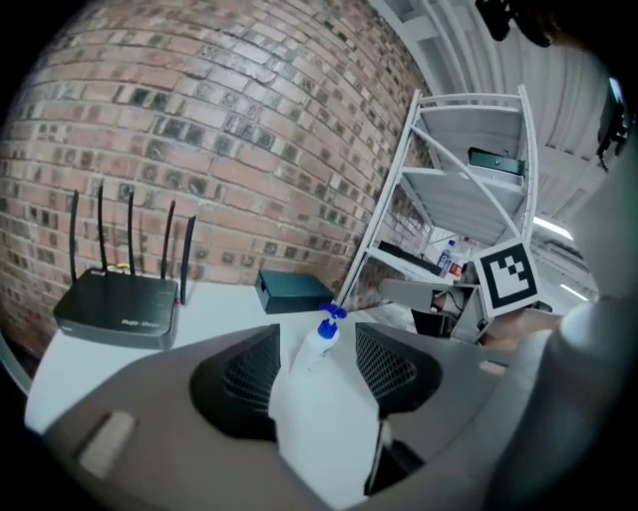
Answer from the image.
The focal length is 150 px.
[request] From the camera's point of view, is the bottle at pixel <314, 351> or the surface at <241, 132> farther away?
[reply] The surface at <241, 132>.
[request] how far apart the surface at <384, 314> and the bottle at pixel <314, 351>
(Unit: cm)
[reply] 97 centimetres.
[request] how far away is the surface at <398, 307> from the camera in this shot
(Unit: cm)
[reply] 124 centimetres.
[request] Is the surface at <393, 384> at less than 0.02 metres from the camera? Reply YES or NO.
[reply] NO.
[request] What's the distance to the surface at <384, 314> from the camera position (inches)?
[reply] 40 inches.
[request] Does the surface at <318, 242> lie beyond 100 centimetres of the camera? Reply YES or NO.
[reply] NO.
